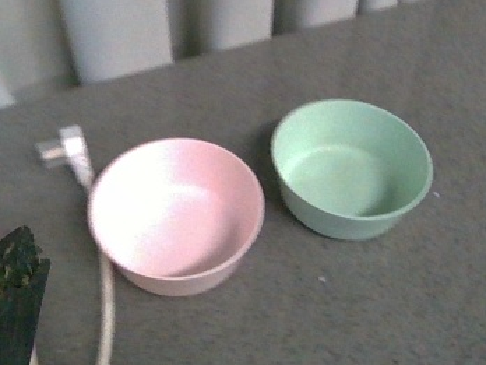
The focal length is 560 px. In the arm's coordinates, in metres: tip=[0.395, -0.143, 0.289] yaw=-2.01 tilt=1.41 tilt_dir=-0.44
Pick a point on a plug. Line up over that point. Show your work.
Plug: pixel (63, 148)
Going straight down, the gripper lands: below the picture
Error right in the picture ≈ -0.125 m
Error up in the picture ≈ 0.274 m
Picture right, in the arm's axes = (cos(yaw), sin(yaw)) = (cos(-2.01), sin(-2.01)) = (-0.425, -0.905)
Picture up, in the arm's axes = (-sin(yaw), cos(yaw)) = (0.905, -0.425)
Move = error right * picture right + error up * picture up = -0.125 * (-0.425, -0.905) + 0.274 * (0.905, -0.425) = (0.301, -0.003) m
New position = tip + move = (0.395, -0.143) + (0.301, -0.003) = (0.696, -0.146) m
Length of the move = sqrt(0.301^2 + (-0.003)^2) = 0.301 m
Lined up before the move (within 0.02 m)? 0.301 >= 0.02, so no
